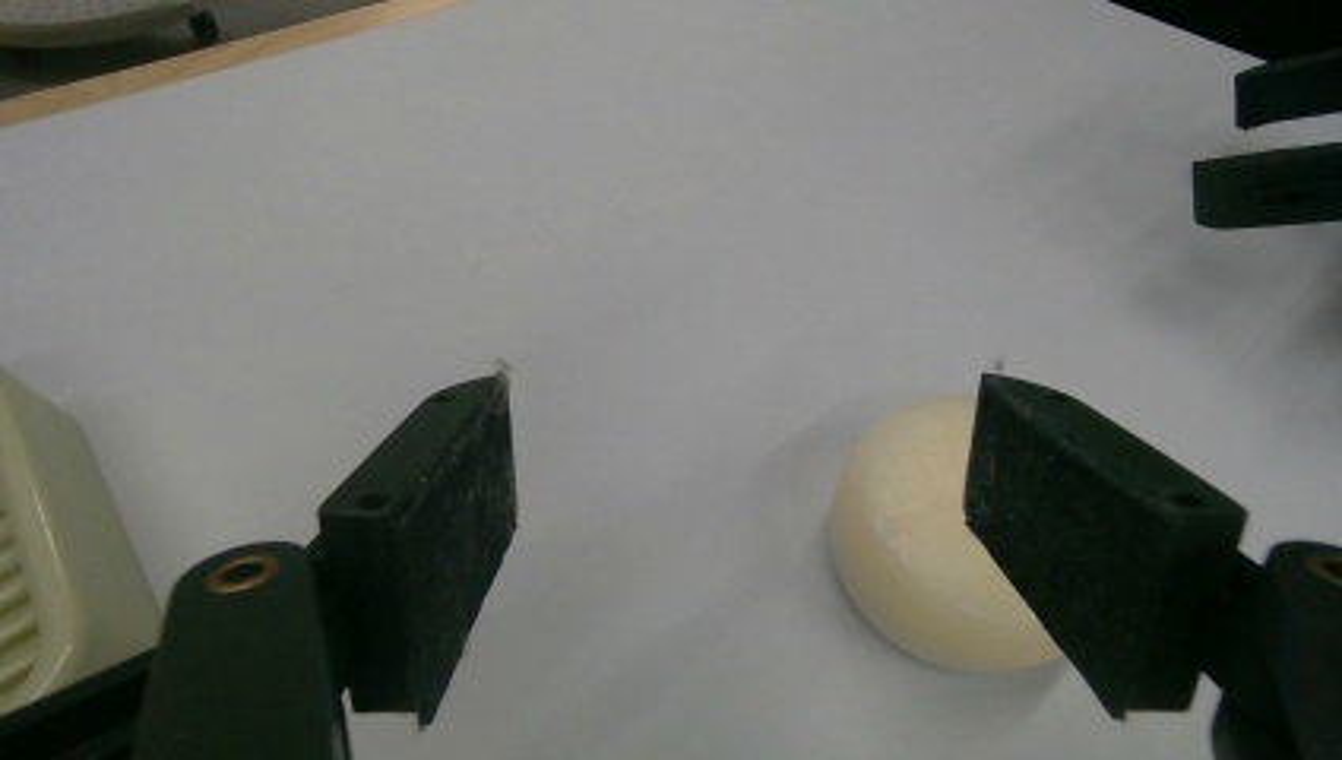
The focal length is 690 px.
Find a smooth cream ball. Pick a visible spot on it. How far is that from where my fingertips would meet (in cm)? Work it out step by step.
Where the fingertips would meet: pixel (729, 426), depth ~ 11.4 cm
Smooth cream ball: pixel (935, 593), depth ~ 15.1 cm
Ahead = object depth - fingertip depth = 15.1 - 11.4 = 3.7 cm
Right of the fingertips ~ 4.8 cm
Down from the fingertips ~ 3.9 cm
Total distance = sqrt(ahead**2 + right**2 + down**2) = sqrt(3.7**2 + 4.8**2 + 3.9**2) = 7.2 cm
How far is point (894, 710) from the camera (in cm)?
16.3
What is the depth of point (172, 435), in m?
0.205
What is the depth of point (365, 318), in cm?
23.5
